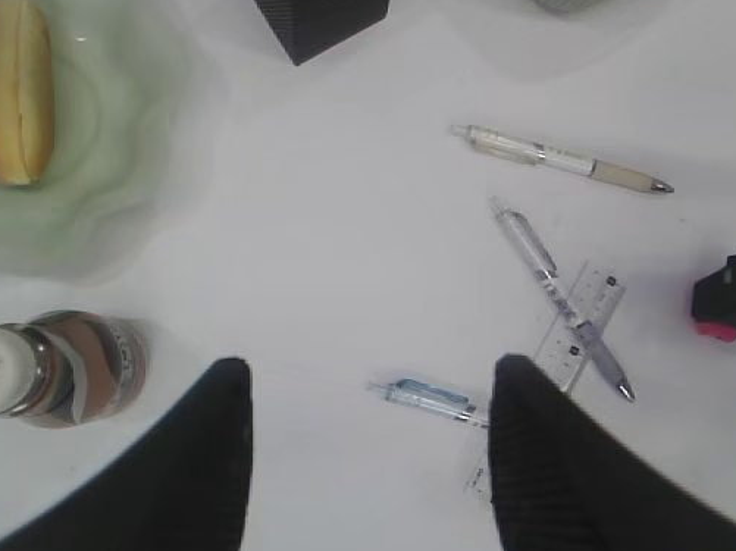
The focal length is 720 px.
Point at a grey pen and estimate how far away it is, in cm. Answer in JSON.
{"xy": [519, 228], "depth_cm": 45.2}
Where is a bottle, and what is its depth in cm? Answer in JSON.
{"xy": [65, 368], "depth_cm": 31.1}
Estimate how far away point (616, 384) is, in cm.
43.9
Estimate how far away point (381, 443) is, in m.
0.429
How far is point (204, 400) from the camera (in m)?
0.100
